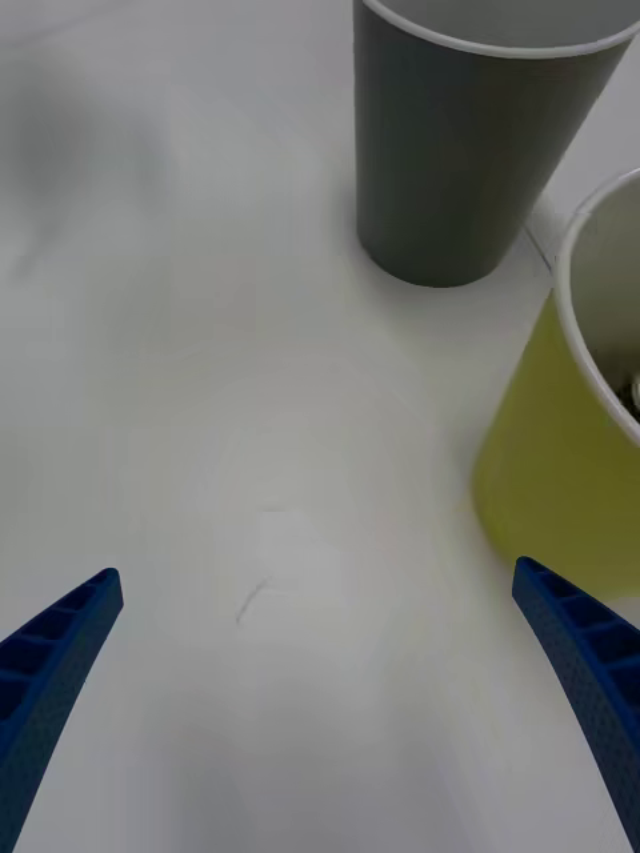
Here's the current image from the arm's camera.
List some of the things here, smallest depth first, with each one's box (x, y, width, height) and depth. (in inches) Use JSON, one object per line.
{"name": "yellow paper cup", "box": [472, 169, 168, 428], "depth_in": 10.5}
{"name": "dark gray paper cup", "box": [355, 0, 285, 287], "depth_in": 13.1}

